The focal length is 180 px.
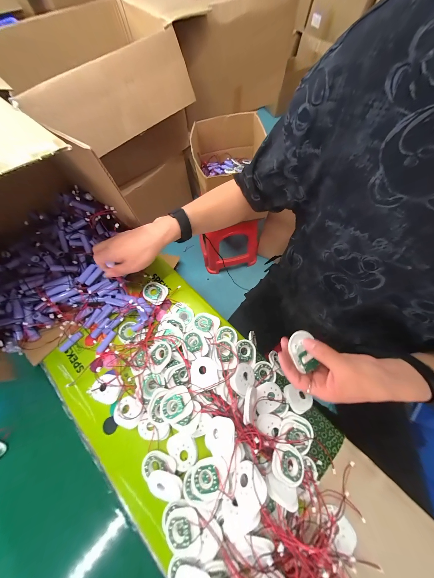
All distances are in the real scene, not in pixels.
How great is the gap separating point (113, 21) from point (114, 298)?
1.318m

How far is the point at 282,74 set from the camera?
1230mm

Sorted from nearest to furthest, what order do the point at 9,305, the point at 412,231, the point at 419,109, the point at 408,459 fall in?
the point at 419,109, the point at 412,231, the point at 9,305, the point at 408,459

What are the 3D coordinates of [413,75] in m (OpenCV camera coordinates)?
(0.156, -0.169, 0.145)

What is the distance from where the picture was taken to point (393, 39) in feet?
0.486

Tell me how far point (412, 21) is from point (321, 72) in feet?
0.245

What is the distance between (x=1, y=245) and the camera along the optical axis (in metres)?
0.414

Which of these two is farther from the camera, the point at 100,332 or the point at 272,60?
the point at 272,60

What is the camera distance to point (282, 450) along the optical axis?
294 millimetres

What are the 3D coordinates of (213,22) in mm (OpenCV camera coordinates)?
(-13, -1176, 805)

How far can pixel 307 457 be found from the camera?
1.048ft

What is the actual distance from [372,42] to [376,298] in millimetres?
266

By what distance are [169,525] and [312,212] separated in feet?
1.827

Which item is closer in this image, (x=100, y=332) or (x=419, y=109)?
(x=419, y=109)

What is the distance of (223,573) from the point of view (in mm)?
257

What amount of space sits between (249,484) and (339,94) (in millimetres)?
499

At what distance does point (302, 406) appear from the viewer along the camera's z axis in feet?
1.119

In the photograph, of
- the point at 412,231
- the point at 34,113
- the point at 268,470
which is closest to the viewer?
the point at 412,231

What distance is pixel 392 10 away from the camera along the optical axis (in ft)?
0.474

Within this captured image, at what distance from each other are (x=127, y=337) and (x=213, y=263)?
0.919 meters

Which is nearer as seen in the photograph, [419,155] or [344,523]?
[419,155]

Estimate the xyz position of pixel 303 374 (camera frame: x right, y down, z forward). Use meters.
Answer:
(0.128, 0.127, 0.271)

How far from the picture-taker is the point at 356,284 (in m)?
0.277
